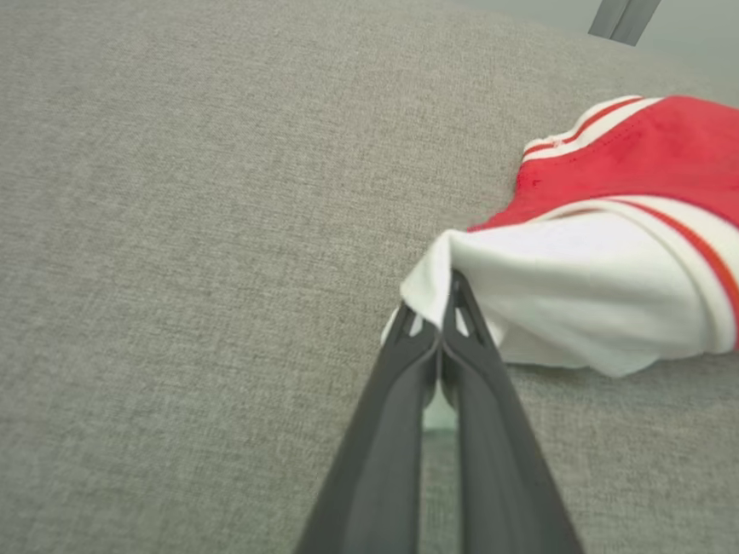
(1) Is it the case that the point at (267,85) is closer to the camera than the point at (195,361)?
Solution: nope
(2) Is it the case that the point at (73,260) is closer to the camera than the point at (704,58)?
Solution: yep
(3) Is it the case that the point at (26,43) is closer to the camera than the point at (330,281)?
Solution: nope
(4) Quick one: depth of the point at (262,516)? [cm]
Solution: Approximately 10.5 cm.
